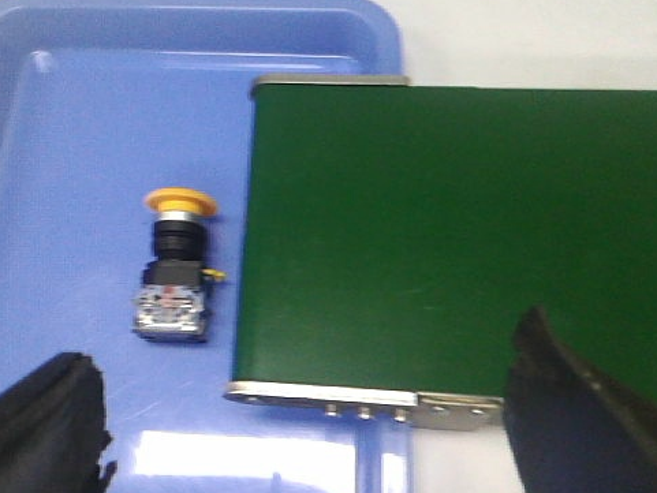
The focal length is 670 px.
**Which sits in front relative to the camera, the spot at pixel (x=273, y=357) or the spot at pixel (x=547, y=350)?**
The spot at pixel (x=547, y=350).

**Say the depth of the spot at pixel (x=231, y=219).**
Approx. 36.7 cm.

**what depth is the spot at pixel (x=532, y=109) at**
Approx. 31.5 cm.

